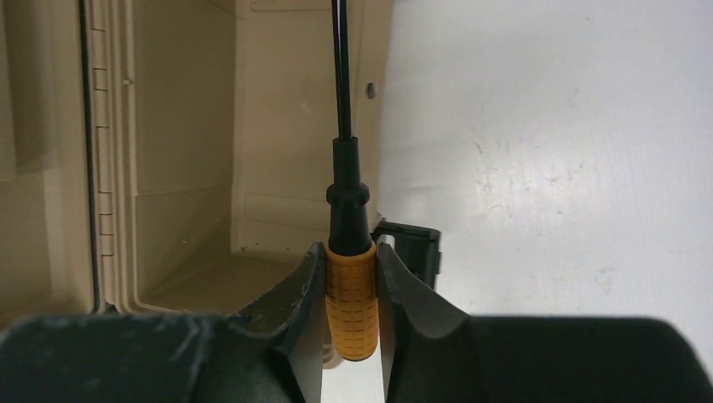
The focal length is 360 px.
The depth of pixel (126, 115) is 31.8 centimetres.
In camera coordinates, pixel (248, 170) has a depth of 47.1 centimetres.
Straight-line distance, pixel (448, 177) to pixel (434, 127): 6.0 centimetres.
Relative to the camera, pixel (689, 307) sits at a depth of 37.1 centimetres.
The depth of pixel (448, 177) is 41.6 centimetres.
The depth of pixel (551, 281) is 40.3 centimetres.
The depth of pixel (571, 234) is 39.1 centimetres.
